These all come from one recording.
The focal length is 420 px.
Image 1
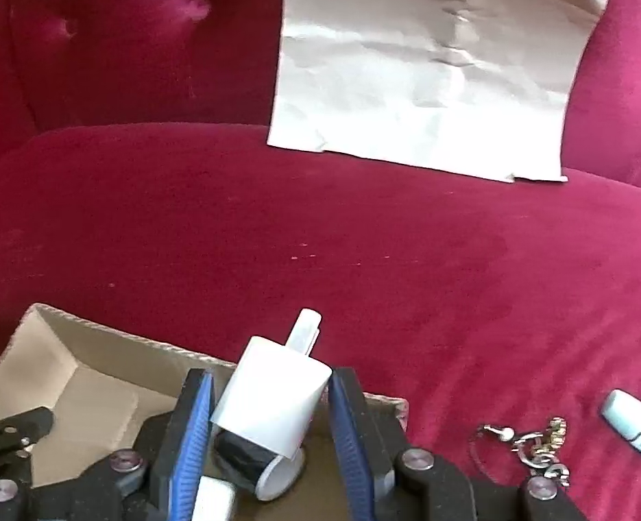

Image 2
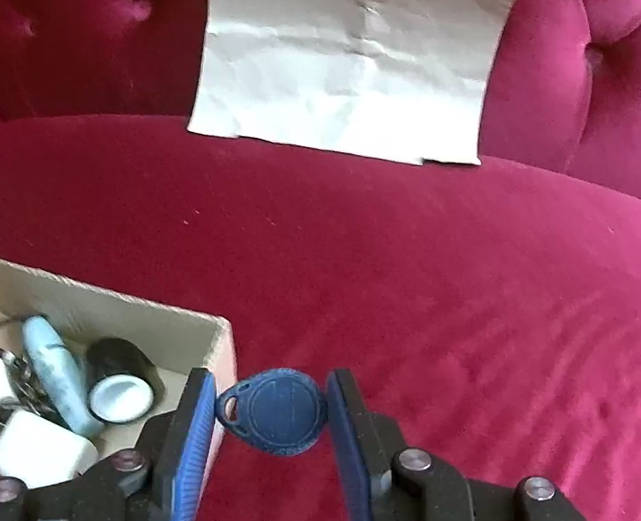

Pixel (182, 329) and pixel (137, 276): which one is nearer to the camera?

Pixel (182, 329).

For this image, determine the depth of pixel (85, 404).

19.6cm.

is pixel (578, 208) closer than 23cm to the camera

No.

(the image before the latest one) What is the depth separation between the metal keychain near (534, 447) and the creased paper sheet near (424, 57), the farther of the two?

15.6cm.

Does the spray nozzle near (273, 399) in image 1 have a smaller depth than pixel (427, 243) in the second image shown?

Yes.

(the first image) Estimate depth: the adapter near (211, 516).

17.3cm.

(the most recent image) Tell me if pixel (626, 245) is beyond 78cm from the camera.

No.

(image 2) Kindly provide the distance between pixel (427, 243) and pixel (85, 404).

26.7cm.

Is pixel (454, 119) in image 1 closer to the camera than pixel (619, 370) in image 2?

No.

